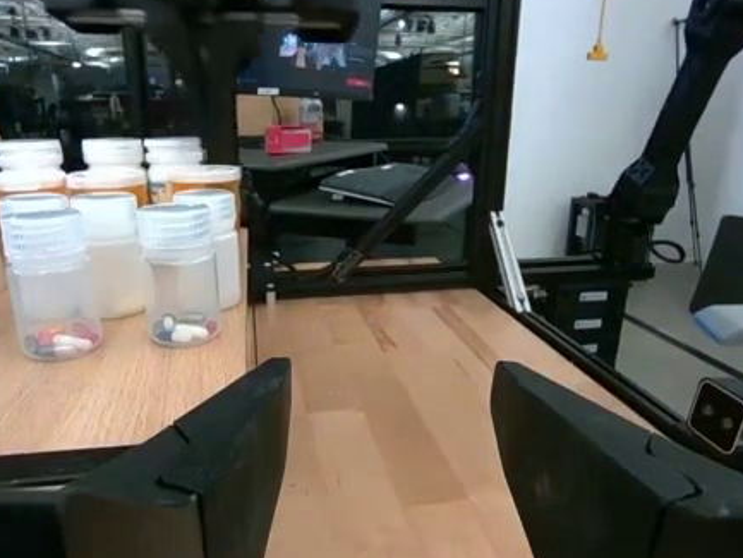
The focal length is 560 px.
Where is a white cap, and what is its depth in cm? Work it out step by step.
Location: (108, 208)
Endpoints: (103, 193), (103, 241)
Span in the image = 241 - 193 = 48 px
Actual span ≈ 2.4 cm
Distance = focal length × actual span / span in the image = 560 × 2.4 / 48 = 28.0 cm
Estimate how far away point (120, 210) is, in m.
0.283
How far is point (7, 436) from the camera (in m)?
0.170
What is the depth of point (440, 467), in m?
0.401
